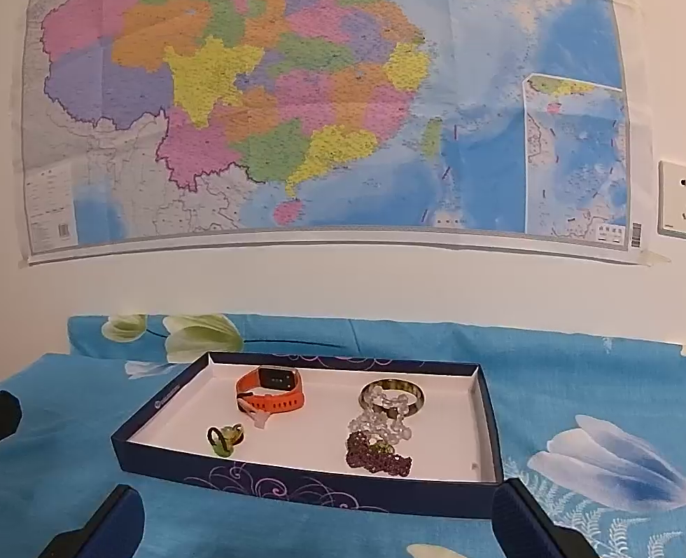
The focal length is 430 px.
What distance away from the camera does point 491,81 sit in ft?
1.419

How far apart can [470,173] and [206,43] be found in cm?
36.7

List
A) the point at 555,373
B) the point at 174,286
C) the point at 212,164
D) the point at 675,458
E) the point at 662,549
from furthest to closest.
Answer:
the point at 174,286 > the point at 212,164 > the point at 555,373 > the point at 675,458 > the point at 662,549

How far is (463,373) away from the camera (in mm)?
413

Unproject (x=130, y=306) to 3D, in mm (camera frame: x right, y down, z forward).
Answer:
(-317, 31, 589)

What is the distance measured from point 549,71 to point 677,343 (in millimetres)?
367

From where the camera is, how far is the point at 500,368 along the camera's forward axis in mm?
461

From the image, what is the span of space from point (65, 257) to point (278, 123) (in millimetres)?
416

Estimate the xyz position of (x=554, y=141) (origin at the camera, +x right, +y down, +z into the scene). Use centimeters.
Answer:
(23.8, -16.7, 43.2)

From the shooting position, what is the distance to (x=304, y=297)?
53.1 cm

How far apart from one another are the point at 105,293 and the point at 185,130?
0.926 ft

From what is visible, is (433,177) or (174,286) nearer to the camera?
(433,177)

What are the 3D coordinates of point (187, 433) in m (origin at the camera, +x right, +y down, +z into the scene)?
(-0.139, 0.134, 0.346)

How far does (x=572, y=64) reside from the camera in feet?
1.334

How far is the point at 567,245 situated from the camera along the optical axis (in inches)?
17.78

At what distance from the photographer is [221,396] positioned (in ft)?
1.361

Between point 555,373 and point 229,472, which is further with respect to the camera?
point 555,373

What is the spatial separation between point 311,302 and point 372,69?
293mm

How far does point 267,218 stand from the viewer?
1.709 feet

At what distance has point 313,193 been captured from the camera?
50.3cm

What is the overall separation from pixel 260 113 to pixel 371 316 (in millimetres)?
284

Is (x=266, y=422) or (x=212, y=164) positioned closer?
(x=266, y=422)

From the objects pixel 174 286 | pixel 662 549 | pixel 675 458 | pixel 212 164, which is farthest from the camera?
pixel 174 286
